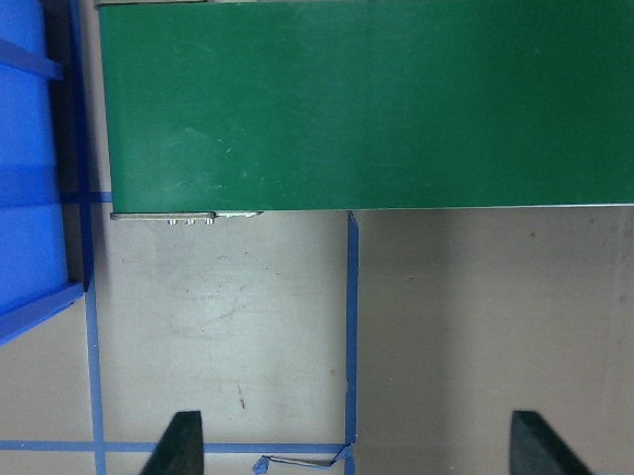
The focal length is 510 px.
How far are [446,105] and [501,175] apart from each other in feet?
0.221

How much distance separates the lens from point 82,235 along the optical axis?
0.459m

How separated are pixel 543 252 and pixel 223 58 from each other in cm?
31.9

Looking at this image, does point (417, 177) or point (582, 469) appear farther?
point (417, 177)

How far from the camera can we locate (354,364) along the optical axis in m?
0.471

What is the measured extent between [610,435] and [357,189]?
35.1cm

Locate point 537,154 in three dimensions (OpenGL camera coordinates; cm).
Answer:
(16.5, 6.2, -37.6)

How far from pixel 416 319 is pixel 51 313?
0.312 m

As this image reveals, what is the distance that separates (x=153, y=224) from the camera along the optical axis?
457 mm

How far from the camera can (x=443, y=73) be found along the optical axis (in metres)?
0.370

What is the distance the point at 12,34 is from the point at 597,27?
430 millimetres

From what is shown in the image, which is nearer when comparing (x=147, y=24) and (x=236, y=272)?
(x=147, y=24)

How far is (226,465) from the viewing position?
0.487 m

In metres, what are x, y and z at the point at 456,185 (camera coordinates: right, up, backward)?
(0.105, 0.039, -0.379)

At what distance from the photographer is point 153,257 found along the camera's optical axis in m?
0.461

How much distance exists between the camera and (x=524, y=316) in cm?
46.3

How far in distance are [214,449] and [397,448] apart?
0.576 ft

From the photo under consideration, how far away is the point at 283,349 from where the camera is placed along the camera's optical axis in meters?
0.471

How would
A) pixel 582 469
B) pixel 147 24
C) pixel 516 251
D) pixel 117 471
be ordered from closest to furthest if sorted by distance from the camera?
pixel 582 469
pixel 147 24
pixel 516 251
pixel 117 471

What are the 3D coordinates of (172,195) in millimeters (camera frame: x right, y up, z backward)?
(-109, 32, -382)

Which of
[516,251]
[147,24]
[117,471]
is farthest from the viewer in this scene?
[117,471]

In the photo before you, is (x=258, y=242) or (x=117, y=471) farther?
(x=117, y=471)

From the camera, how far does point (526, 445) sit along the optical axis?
133 millimetres
